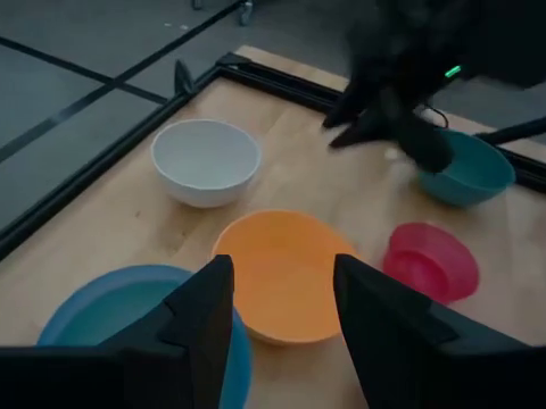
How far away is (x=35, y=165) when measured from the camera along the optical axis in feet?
5.000

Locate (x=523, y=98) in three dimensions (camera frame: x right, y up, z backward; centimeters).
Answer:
(188.2, 80.0, -285.6)

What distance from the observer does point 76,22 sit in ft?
8.230

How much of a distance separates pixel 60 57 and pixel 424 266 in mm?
2428

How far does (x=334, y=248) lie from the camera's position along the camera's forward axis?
45.7 cm

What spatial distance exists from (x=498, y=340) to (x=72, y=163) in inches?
70.10

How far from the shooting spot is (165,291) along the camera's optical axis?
0.347 m

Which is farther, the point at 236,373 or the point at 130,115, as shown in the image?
the point at 130,115

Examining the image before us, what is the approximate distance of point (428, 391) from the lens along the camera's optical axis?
6.2cm

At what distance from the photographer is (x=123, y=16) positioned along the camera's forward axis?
268.7 centimetres

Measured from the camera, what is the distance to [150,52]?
2.379m

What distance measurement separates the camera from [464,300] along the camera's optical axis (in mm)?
499

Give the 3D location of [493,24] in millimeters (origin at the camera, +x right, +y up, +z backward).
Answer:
(142, 117, -245)

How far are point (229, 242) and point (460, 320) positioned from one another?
36.7cm

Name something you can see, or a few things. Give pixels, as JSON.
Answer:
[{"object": "nested blue bowl", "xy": [109, 324]}]

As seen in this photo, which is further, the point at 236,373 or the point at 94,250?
the point at 94,250

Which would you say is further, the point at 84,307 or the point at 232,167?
the point at 232,167

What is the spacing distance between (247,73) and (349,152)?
296 mm
